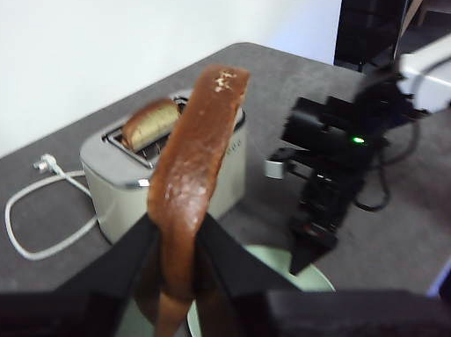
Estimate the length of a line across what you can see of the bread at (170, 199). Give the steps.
Actual size ~ 1.6 cm
Edges: (149, 194), (207, 208)
Size in pixels = sqrt((207 - 149)**2 + (208 - 194)**2) = 60 px
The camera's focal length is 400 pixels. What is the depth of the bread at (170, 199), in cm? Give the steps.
Distance = focal length * actual size / size in pixels = 400 * 1.6 / 60 = 10.7 cm
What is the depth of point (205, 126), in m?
0.12
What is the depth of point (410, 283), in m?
0.55
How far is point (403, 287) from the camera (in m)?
0.55
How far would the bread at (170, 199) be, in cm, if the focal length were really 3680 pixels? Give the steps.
Distance = focal length * actual size / size in pixels = 3680 * 1.6 / 60 = 98.1 cm
